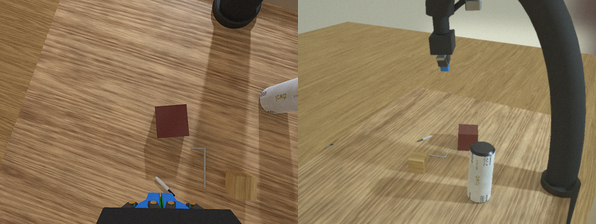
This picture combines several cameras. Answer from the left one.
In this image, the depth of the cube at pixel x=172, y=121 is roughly 315 millimeters.
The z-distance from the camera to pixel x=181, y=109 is 316 millimeters.
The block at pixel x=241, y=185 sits 318 millimeters from the camera.
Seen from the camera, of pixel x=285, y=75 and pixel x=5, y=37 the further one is pixel x=5, y=37.
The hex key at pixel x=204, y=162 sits 358 millimeters from the camera.
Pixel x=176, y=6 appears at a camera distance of 384 millimeters.
